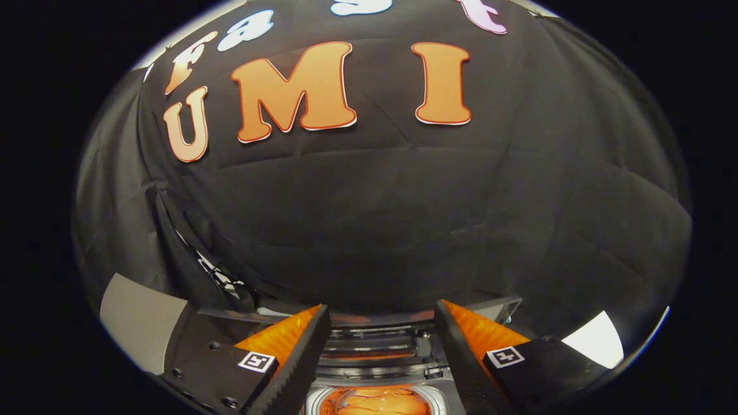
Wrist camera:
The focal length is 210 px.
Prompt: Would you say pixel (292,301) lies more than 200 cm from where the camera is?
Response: No.

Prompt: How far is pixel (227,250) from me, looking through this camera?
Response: ~88.4 cm.

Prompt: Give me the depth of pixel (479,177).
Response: ~66.3 cm.

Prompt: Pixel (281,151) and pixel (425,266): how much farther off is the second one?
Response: ~24.4 cm.

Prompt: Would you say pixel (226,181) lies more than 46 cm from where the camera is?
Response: Yes.

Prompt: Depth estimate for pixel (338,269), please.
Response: ~87.9 cm.

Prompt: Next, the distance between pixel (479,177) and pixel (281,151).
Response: ~67.1 cm.

